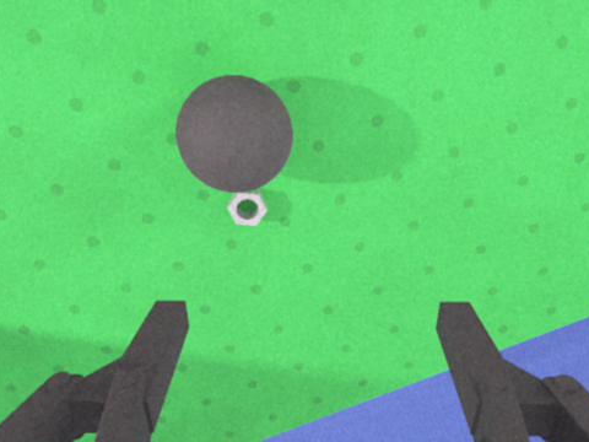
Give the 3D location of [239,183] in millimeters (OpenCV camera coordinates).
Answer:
(-25, -17, 228)

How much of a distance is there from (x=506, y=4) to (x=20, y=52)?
24.6 centimetres

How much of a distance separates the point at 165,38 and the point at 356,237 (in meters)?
0.15

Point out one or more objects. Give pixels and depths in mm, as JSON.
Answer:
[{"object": "nut", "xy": [247, 216], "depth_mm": 285}, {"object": "ball", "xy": [233, 133], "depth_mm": 213}]

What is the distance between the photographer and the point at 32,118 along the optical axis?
0.26 meters

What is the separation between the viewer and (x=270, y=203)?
28.9cm

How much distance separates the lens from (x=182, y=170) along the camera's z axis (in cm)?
27.6

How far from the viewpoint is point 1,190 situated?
0.899 feet

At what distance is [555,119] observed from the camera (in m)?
0.28

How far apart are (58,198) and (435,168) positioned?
216 mm

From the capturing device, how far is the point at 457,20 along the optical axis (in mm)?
253

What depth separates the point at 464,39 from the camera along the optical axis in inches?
10.13

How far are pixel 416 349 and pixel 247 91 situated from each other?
22.4 cm

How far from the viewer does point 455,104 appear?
27.2cm

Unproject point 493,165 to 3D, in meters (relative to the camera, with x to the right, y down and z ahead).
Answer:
(0.119, -0.033, 0.289)
